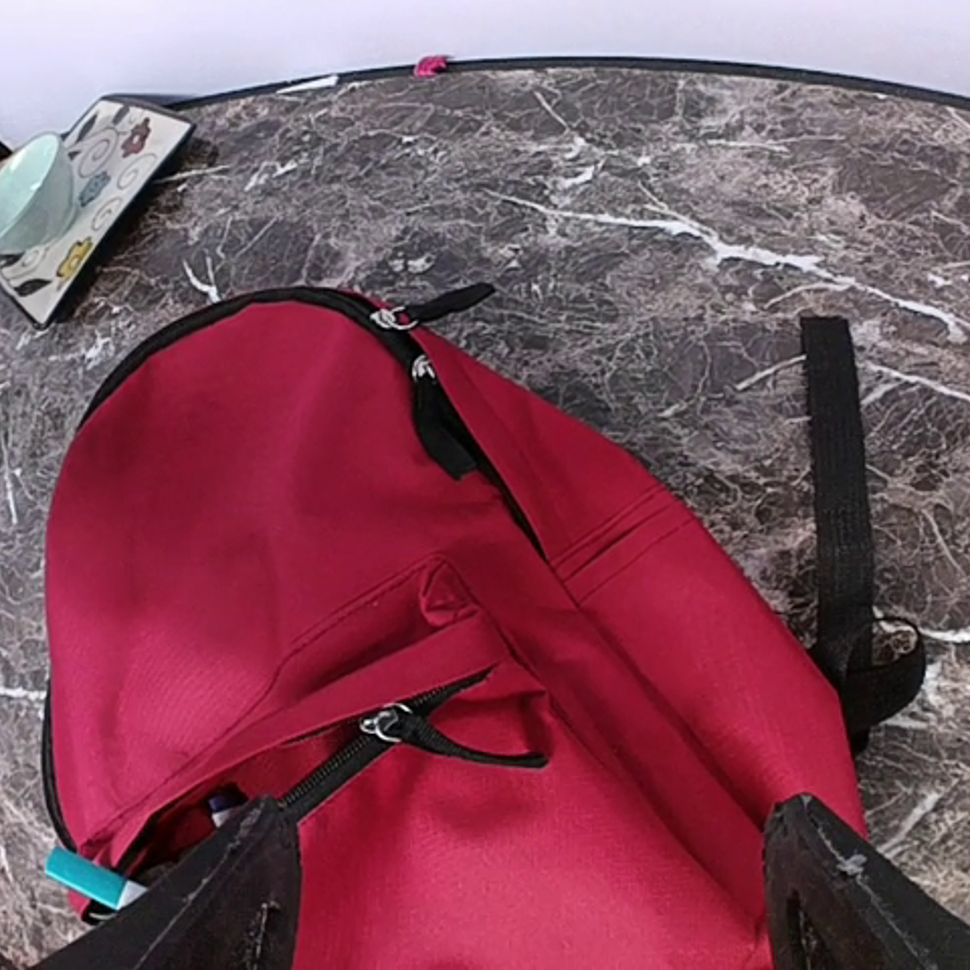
Measured left/right from the fingertips, the red fabric near <267, 566> sits 9.9cm left.
To land the fingertips on the marker near <77, 874>, translate the gripper 16.0cm left, 11.5cm down and 4.2cm forward.
From the end effector fingertips to the black strap near <874, 692> it is 22.7cm.
Counting only the direction the gripper points, the red fabric near <267, 566> is ahead of the jaw tips by 14.7cm.
